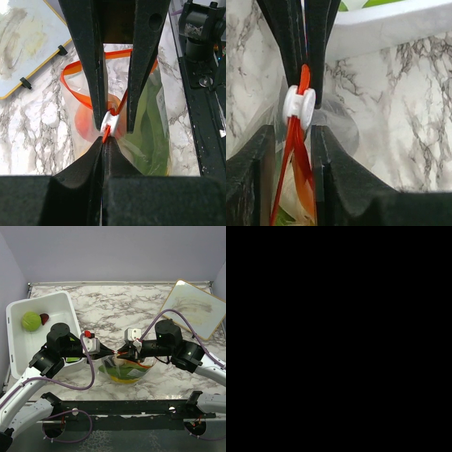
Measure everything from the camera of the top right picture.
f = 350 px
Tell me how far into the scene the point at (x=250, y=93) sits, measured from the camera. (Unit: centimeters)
41.9 centimeters
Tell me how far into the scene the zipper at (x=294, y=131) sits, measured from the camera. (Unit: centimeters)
13.2 centimeters
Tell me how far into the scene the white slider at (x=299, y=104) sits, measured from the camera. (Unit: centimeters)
13.1 centimeters
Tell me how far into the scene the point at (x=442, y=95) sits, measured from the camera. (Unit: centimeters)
48.3 centimeters
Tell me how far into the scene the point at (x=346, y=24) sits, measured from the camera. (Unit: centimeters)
31.3 centimeters
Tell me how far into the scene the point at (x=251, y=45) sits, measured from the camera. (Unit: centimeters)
44.0 centimeters
